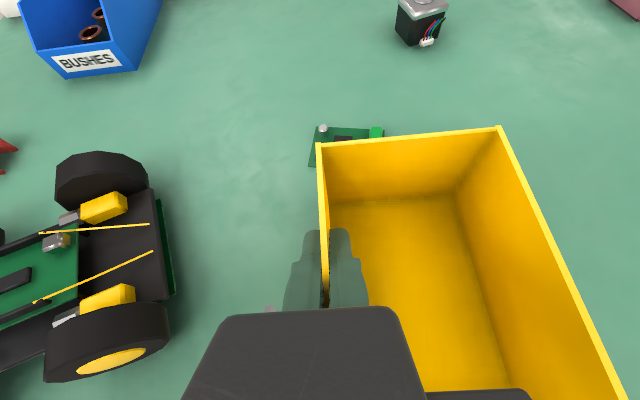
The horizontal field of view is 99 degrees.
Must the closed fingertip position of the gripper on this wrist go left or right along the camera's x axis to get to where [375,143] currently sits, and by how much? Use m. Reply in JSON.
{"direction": "right", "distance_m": 0.026}

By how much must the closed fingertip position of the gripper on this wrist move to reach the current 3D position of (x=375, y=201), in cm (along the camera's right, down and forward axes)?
(3.8, -2.4, 4.5)

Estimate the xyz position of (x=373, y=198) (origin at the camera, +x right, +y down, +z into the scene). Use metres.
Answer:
(0.041, -0.001, 0.209)

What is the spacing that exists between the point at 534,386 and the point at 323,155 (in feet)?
0.51

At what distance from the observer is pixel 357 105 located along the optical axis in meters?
0.29

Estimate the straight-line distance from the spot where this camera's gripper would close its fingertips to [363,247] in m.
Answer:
0.04

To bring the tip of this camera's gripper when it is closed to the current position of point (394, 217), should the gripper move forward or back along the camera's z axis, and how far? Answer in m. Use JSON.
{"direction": "forward", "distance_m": 0.038}

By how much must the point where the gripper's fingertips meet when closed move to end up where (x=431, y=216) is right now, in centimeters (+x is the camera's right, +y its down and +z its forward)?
(7.8, -1.3, 3.6)

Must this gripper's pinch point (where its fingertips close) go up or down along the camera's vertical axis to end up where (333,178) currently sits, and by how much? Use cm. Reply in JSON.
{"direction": "up", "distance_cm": 3.9}

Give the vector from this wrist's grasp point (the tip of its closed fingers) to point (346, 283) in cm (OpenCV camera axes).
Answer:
(0.6, 0.8, -5.9)

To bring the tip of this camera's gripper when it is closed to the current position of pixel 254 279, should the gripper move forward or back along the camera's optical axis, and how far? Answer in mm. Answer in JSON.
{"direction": "forward", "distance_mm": 51}

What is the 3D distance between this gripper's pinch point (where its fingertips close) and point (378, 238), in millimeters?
49

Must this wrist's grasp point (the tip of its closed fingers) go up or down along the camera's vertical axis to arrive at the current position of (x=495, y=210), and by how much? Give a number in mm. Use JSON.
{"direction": "up", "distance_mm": 19}

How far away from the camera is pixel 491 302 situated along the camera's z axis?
6.50 inches

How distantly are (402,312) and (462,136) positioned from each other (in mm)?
112

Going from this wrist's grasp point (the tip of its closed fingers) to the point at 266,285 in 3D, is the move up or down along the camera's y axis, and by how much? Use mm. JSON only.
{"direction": "down", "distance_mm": 42}

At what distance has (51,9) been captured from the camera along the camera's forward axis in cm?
35.1

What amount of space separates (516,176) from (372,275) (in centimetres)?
10.2

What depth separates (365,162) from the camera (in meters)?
0.17

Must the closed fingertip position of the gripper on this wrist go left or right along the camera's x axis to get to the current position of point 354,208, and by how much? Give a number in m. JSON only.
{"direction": "right", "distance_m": 0.022}
